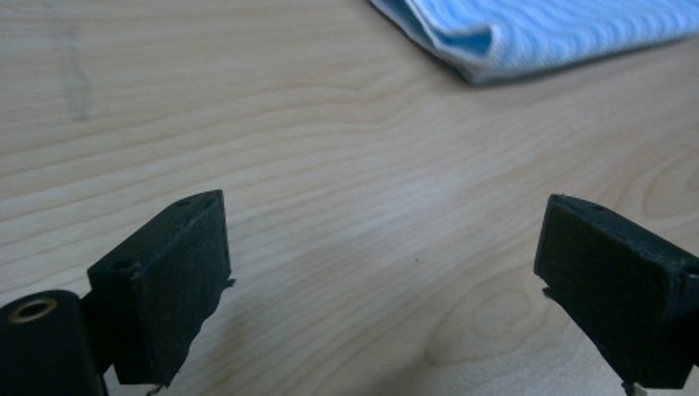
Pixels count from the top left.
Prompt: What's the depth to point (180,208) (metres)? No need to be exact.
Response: 0.08 metres

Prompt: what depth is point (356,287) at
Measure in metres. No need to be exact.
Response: 0.12 metres

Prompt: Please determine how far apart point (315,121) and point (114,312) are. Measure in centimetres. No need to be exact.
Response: 12 centimetres

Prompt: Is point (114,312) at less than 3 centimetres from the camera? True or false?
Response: False

